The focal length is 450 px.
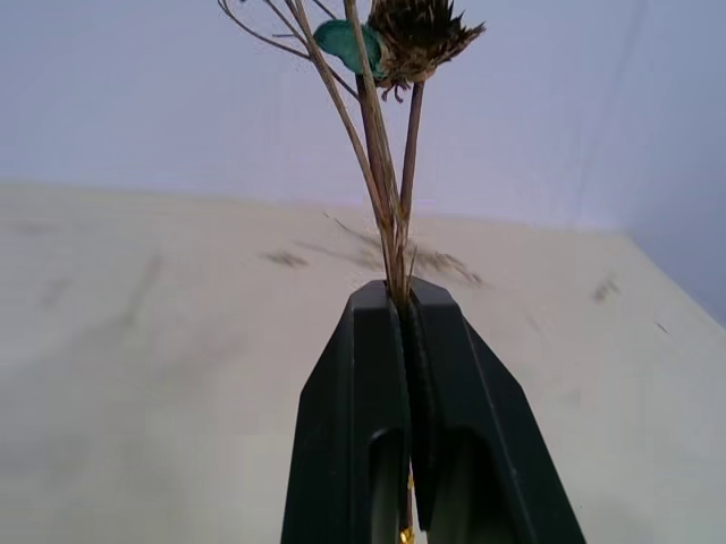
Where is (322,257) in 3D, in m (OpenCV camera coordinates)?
(-0.038, -0.014, 0.538)

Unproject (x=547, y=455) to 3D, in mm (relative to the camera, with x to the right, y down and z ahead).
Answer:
(26, 25, 60)

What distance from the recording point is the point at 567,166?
64.2cm

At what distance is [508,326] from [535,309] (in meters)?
0.052

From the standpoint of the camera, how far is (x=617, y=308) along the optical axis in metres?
0.488

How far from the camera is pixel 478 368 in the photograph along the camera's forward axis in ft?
0.220

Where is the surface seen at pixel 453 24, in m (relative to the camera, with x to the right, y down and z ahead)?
(0.023, -0.056, 0.102)

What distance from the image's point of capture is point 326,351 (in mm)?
74

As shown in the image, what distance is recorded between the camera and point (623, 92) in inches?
23.25

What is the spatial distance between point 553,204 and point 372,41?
0.643m

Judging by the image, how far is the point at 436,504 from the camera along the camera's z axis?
2.62 inches

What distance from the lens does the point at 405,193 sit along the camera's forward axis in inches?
4.26

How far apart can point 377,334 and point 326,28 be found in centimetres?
7.4

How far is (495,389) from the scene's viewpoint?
0.213 ft

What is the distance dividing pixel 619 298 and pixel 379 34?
20.18 inches

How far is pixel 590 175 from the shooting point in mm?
648
